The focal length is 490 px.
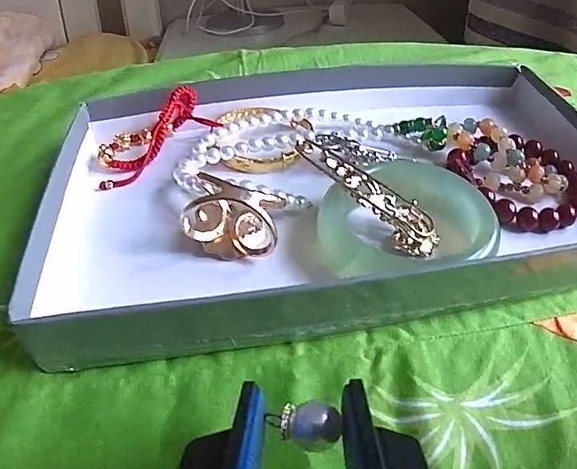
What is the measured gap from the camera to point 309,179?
24.6 cm

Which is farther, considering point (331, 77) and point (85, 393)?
point (331, 77)

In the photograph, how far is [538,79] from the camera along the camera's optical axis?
0.925 ft

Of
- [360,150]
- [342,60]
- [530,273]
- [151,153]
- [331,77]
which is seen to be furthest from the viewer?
[342,60]

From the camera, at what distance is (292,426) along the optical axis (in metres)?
0.12

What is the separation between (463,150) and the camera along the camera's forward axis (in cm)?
24.8

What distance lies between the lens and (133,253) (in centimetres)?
21.1

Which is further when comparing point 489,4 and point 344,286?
point 489,4

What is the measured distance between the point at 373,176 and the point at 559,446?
5.48 inches

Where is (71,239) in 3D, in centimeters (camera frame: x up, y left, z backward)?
(-0.1, 10.2, -21.5)

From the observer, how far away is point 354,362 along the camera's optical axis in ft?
0.55

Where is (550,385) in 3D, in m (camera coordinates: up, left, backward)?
(-0.054, -0.097, -0.156)

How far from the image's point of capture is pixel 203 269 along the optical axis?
0.20 m

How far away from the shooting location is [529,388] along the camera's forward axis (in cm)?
15.6

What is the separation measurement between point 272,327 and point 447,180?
10.9 centimetres

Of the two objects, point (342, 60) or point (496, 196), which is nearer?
point (496, 196)

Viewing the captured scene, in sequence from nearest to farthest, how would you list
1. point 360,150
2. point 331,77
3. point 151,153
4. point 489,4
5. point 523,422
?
1. point 523,422
2. point 360,150
3. point 151,153
4. point 331,77
5. point 489,4

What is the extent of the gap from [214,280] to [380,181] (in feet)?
0.29

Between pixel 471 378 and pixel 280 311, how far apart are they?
7.3cm

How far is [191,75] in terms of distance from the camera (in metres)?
0.35

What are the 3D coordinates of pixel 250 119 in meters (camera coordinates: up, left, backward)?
(0.064, 0.021, -0.268)

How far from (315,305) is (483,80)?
0.23 meters

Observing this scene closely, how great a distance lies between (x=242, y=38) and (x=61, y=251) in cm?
70.6
